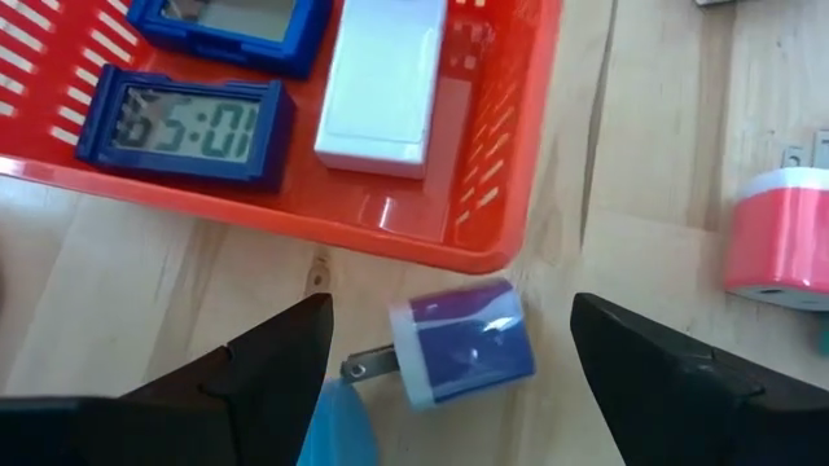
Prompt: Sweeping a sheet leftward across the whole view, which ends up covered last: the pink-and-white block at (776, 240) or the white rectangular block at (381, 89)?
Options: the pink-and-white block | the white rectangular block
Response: the white rectangular block

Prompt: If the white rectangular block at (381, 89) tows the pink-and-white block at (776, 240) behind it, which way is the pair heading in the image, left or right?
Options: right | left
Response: left

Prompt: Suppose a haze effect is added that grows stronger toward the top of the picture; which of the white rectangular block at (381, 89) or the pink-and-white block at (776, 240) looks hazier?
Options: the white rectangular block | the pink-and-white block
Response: the white rectangular block

